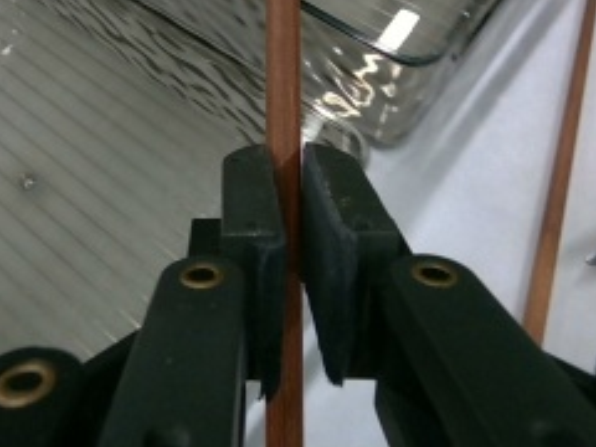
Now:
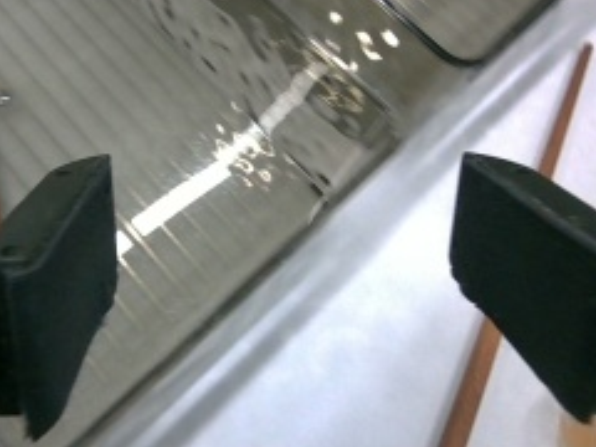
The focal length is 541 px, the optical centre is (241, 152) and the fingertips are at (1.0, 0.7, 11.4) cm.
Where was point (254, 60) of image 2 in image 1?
[230, 97]
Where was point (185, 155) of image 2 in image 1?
[199, 196]
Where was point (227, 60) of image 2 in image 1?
[213, 101]
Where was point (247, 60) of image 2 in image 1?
[225, 98]
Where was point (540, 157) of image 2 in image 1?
[561, 115]
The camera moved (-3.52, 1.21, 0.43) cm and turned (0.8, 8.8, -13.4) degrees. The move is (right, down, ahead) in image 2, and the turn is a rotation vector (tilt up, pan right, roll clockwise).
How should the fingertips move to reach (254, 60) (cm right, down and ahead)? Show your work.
In image 1: (230, 97)
Lens distortion: small
Without the rotation = (230, 97) rotated by (-0.8, -8.8, 13.4) degrees = (159, 93)
Disparity in x = 159 − 254 = -95 px
Pixels from centre = 159 − 241 = -82 px
Depth = (focal length × move right − pixels from centre × move ahead) ÷ disparity = (541 × (-3.52) − (-82) × 0.43) ÷ (-95) = (-1904.32 − (-35.26)) ÷ (-95) = -1869.06 ÷ (-95) = 19.7 cm
Right of the camera = (x − centre x) × depth ÷ focal length = (254 − 241) × 19.7 ÷ 541 = 0.5 cm
Down from the camera = (y − centre y) × depth ÷ focal length = (60 − 152) × 19.7 ÷ 541 = -3.4 cm
Offset = (right, down, depth) − fingertips = (0.5, -3.4, 19.7) − (1.0, 0.7, 11.4) = (-0.5, -4.1, 8.3) cm
Between the fingers? no
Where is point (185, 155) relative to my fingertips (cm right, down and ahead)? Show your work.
In image 1: (199, 196)
Lens distortion: small
Without the rotation = (199, 196) rotated by (-0.8, -8.8, 13.4) degrees = (104, 184)
Disparity in x = 104 − 185 = -81 px
Pixels from centre = 104 − 241 = -137 px
Depth = (focal length × move right − pixels from centre × move ahead) ÷ disparity = (541 × (-3.52) − (-137) × 0.43) ÷ (-81) = (-1904.32 − (-58.91)) ÷ (-81) = -1845.41 ÷ (-81) = 22.8 cm
Right of the camera = (x − centre x) × depth ÷ focal length = (185 − 241) × 22.8 ÷ 541 = -2.4 cm
Down from the camera = (y − centre y) × depth ÷ focal length = (155 − 152) × 22.8 ÷ 541 = 0.1 cm
Offset = (right, down, depth) − fingertips = (-2.4, 0.1, 22.8) − (1.0, 0.7, 11.4) = (-3.4, -0.6, 11.4) cm
Between the fingers? no
